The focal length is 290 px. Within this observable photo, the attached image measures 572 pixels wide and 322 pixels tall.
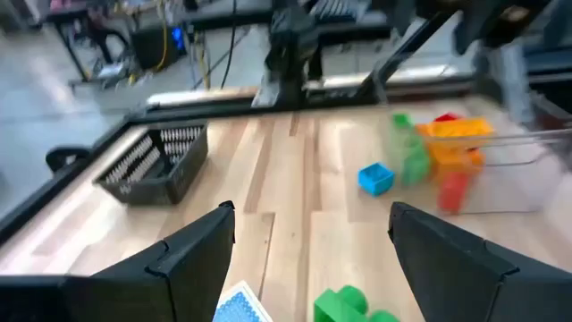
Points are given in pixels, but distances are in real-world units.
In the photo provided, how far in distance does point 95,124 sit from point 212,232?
11.789 ft

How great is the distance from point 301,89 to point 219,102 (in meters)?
0.194

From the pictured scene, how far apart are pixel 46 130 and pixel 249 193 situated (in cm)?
372.9

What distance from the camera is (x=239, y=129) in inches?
21.91

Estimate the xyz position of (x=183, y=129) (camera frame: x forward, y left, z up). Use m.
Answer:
(0.486, 0.177, 0.058)

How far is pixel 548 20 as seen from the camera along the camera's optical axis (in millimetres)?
1415

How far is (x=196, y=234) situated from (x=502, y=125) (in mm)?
517

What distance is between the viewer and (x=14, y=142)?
2919mm

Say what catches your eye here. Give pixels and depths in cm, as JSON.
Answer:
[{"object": "small blue brick", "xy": [375, 179], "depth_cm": 35.5}]

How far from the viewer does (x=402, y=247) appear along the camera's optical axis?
0.096 m

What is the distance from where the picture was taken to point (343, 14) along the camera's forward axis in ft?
3.012

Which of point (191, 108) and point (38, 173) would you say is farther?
point (38, 173)

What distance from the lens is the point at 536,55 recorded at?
1.925 ft

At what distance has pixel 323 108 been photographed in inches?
22.67

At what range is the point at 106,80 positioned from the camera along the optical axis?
4119mm

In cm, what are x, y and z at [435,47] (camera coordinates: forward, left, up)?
(49.6, -25.4, 20.0)

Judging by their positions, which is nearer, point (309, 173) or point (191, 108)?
point (309, 173)

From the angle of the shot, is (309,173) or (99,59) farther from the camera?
(99,59)
